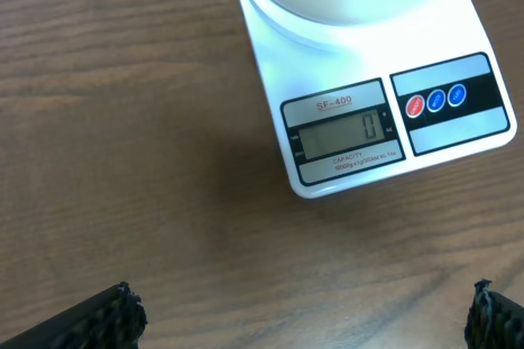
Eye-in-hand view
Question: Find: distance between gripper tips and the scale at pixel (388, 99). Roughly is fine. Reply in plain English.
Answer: Estimated at 17cm.

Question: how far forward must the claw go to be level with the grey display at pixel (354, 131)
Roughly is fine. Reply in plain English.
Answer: Close to 15cm.

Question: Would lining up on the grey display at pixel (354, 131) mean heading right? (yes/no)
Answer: Yes

